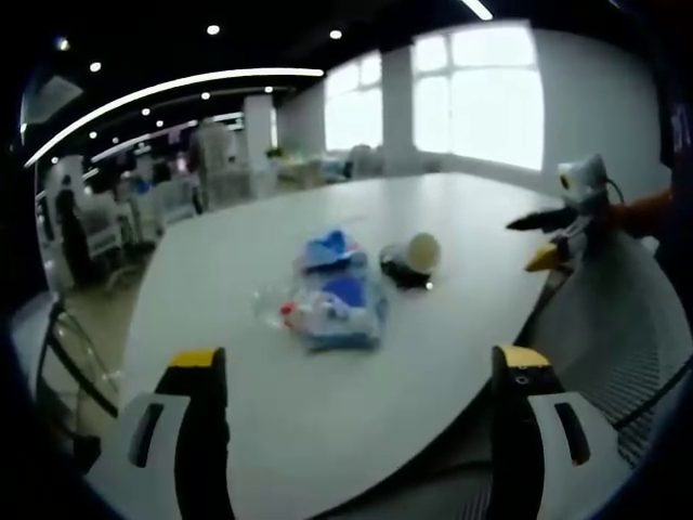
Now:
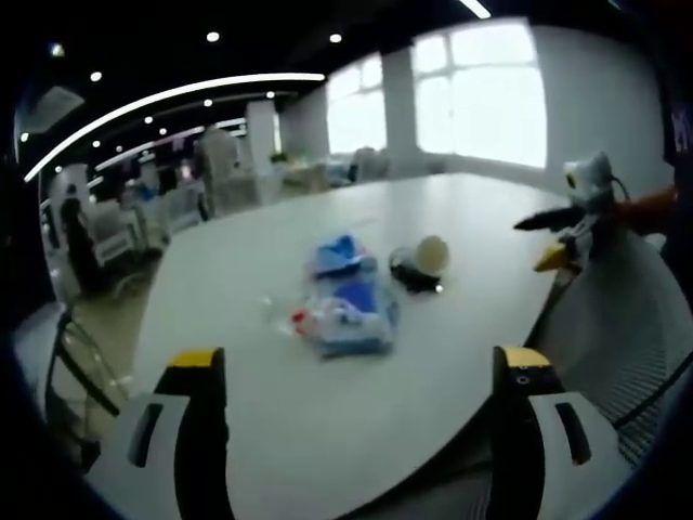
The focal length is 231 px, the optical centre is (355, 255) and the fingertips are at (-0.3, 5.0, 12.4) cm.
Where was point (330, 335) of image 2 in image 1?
[318, 329]
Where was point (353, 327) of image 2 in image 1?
[341, 322]
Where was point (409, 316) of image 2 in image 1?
[398, 313]
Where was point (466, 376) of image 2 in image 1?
[455, 374]
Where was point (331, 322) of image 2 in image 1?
[319, 315]
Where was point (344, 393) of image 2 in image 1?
[331, 388]
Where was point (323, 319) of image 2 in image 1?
[310, 312]
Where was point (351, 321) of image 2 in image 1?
[339, 315]
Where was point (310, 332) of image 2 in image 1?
[298, 325]
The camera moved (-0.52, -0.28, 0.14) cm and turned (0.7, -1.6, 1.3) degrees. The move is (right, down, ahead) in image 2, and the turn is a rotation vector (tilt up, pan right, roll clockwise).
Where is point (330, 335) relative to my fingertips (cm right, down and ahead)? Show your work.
Match in image 1: (318, 329)
Lens distortion: small
Corrected for the turn = (318, 329) rotated by (-0.7, 1.6, -1.3) degrees = (326, 333)
Disparity in x = 326 − 330 = -4 px, too small to triangulate
Depth by eye ≈ 28.6 cm
Right of the camera ≈ -3.3 cm
Down from the camera ≈ 10.4 cm
From the fingertips = (right, down, depth) − fingertips = (-3.3, 10.4, 28.6) − (-0.3, 5.0, 12.4) = (-3.0, 5.4, 16.2) cm
Between the fingers? no
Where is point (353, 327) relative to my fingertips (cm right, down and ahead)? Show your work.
Match in image 1: (341, 322)
Lens distortion: small
Corrected for the turn = (341, 322) rotated by (-0.7, 1.6, -1.3) degrees = (349, 325)
Disparity in x = 349 − 353 = -4 px, too small to triangulate
Depth by eye ≈ 28.6 cm
Right of the camera ≈ -0.3 cm
Down from the camera ≈ 9.3 cm
From the fingertips = (right, down, depth) − fingertips = (-0.3, 9.3, 28.6) − (-0.3, 5.0, 12.4) = (0.0, 4.3, 16.2) cm
Between the fingers? no
